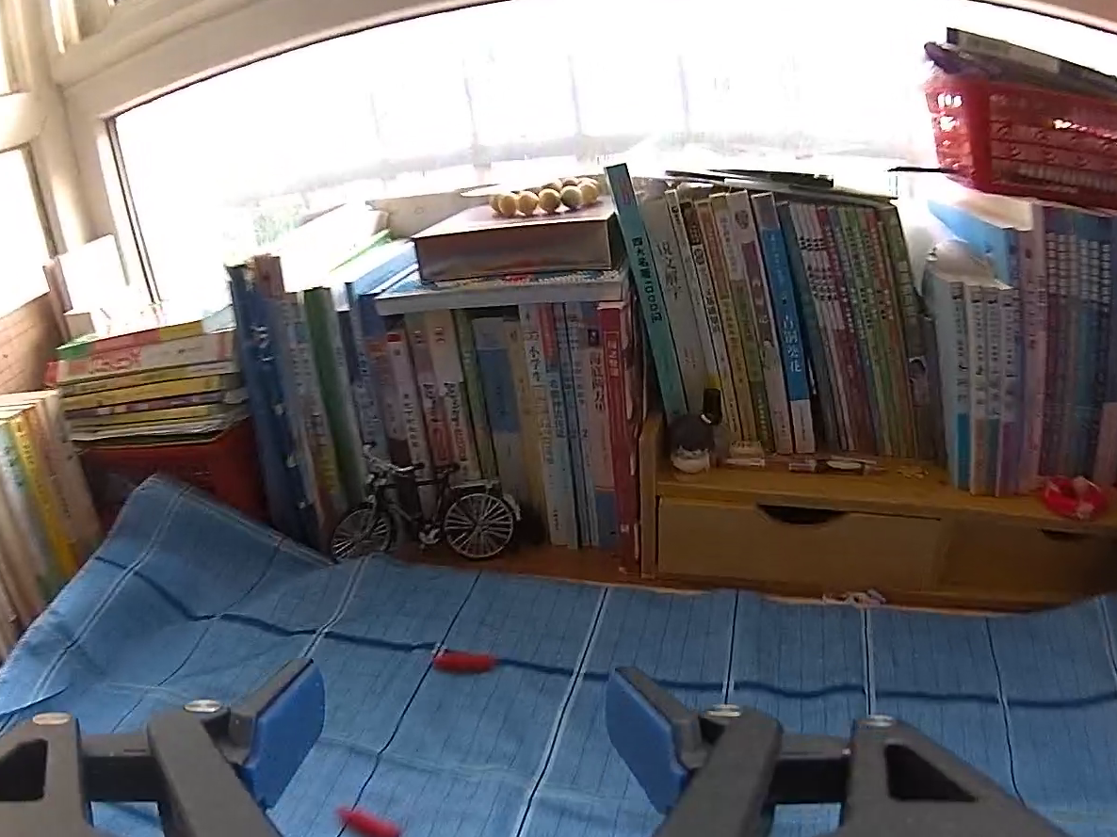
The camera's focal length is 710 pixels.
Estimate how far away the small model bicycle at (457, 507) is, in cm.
63.6
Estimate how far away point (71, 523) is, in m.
0.667
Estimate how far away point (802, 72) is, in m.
0.542
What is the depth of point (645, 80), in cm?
61.3
